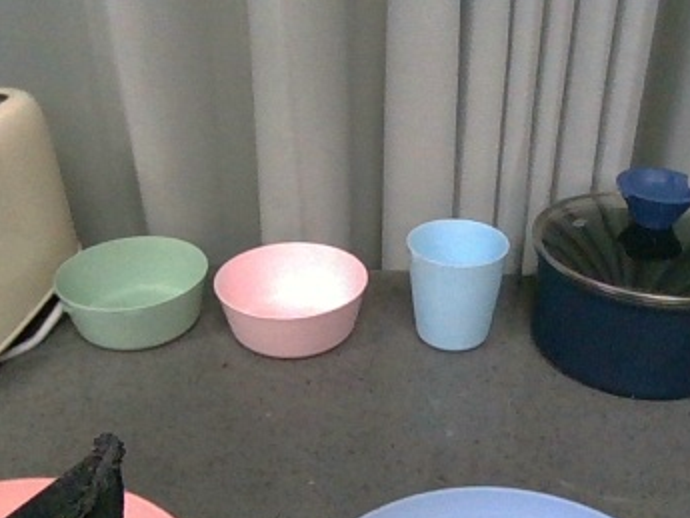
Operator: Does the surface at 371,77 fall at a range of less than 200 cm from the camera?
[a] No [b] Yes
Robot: [b] Yes
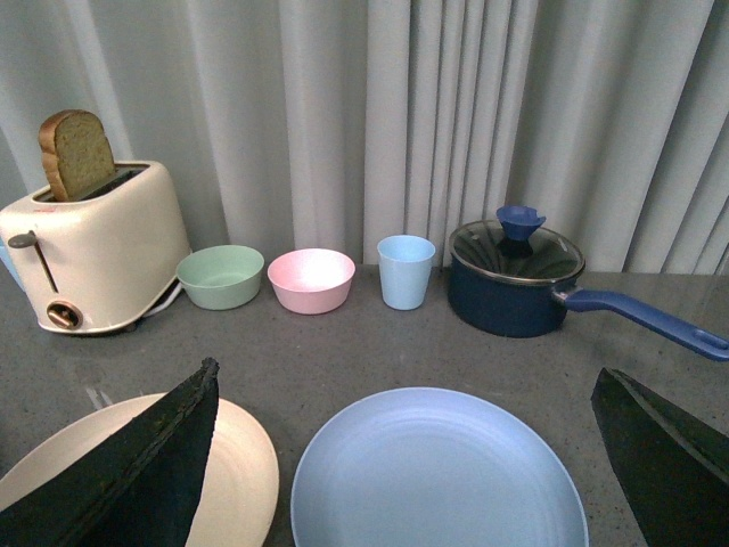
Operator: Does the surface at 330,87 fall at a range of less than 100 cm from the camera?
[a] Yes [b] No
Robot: [a] Yes
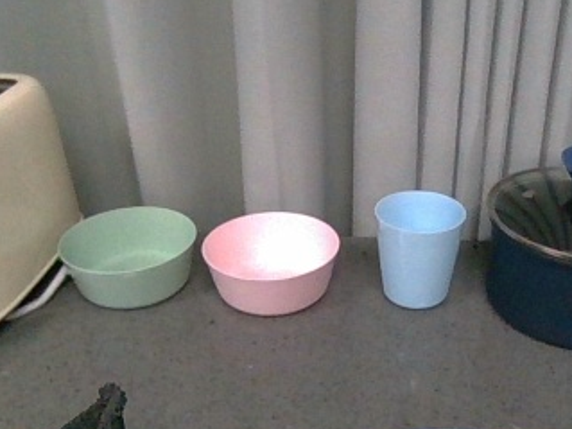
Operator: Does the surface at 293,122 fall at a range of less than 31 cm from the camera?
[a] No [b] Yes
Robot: [a] No
